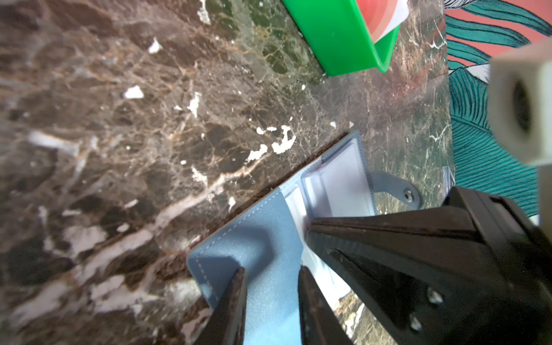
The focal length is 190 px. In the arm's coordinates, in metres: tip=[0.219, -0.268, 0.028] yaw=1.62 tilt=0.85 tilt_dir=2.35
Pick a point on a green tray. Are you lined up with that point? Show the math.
Green tray: pixel (338, 38)
Going straight down, the gripper lands at: (258, 269)
Error right in the image ≈ 0.043 m
Error up in the image ≈ 0.126 m
Image right, in the arm's axes = (cos(yaw), sin(yaw)) = (cos(1.62), sin(1.62)) = (-0.049, 0.999)
Image up, in the arm's axes = (-sin(yaw), cos(yaw)) = (-0.999, -0.049)
Move = error right × image right + error up × image up = 0.043 × (-0.049, 0.999) + 0.126 × (-0.999, -0.049) = (-0.128, 0.037) m
Goal = tip + move = (0.219, -0.268) + (-0.128, 0.037) = (0.091, -0.231) m
Length of the move = √((-0.128)² + 0.037²) = 0.133 m
Lined up (within 0.02 m)? 0.133 ≥ 0.02, so no
